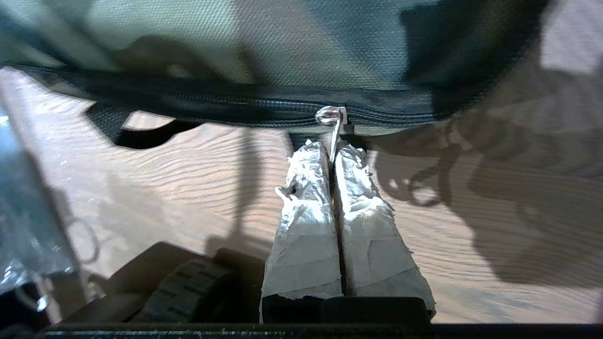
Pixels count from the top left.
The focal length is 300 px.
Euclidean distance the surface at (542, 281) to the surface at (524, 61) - 206mm
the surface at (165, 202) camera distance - 421mm
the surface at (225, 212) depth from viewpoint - 390mm
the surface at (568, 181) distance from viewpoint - 255mm
